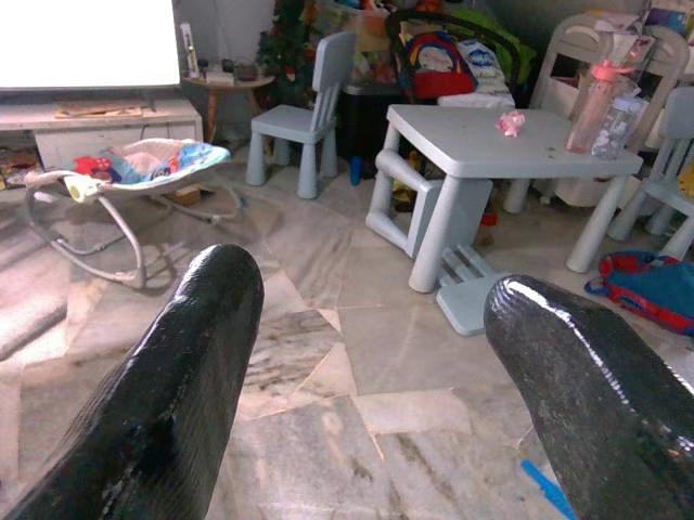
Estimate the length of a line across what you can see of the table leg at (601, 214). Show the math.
Physical size ≈ 36.3 cm
Edge pixels: (574, 270), (621, 176)
Apparent size = √((621 - 574)² + (270 - 176)²) = 105 px
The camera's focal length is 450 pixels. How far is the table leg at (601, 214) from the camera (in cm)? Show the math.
Distance from the camera = focal length · physical size / apparent size = 450 · 36.3 / 105 = 155.6 cm
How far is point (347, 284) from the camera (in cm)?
140.8
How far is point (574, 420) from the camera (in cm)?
7.1
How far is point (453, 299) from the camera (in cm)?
136.7
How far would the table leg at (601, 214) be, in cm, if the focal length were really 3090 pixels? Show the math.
Distance from the camera = focal length · physical size / apparent size = 3090 · 36.3 / 105 = 1068.3 cm
